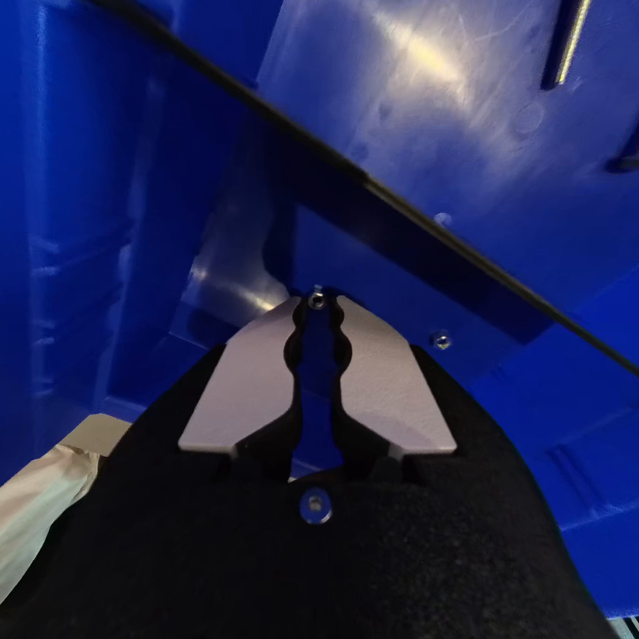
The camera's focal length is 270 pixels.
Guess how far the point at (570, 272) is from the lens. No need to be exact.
That's 13 centimeters.
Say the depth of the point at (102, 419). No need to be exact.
The point at (102, 419) sits about 22 centimeters away.
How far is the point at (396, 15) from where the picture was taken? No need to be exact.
The camera is 9 centimeters from the point at (396, 15).
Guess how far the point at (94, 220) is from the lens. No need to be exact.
That's 6 centimeters.
